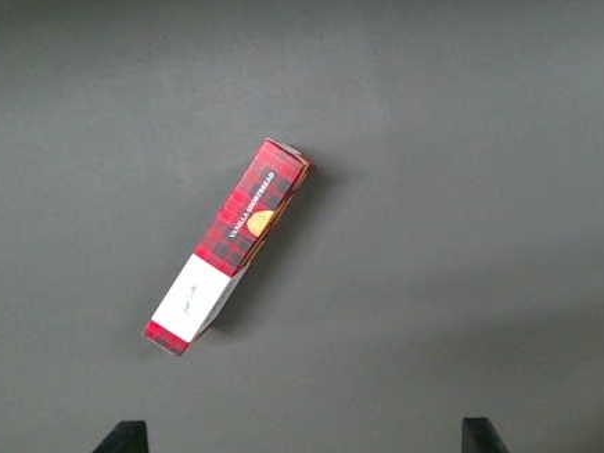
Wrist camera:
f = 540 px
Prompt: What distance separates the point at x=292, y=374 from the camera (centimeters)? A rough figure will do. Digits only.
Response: 58

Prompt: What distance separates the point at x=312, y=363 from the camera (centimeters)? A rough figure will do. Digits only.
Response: 57

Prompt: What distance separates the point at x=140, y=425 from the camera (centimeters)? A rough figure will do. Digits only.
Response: 13

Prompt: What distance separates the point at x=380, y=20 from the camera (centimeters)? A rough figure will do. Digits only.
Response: 53

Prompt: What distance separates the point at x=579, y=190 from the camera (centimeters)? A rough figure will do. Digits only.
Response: 53

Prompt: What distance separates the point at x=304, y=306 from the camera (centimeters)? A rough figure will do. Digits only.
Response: 57

